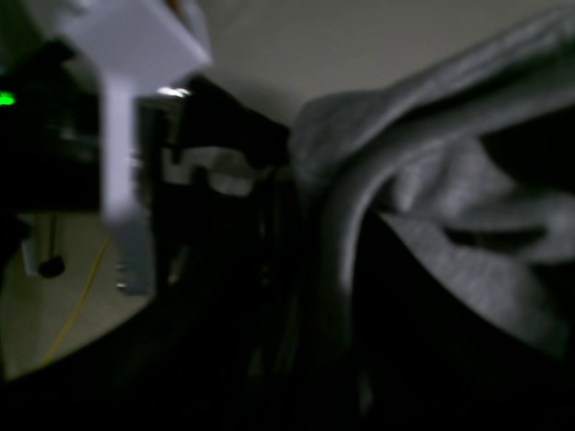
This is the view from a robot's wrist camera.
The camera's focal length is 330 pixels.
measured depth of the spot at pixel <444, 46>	18.9 cm.
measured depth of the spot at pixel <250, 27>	23.2 cm.
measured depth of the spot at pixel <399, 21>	19.9 cm.
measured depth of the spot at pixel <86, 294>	24.8 cm.
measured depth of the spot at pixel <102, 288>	24.5 cm.
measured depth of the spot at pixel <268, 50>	22.5 cm.
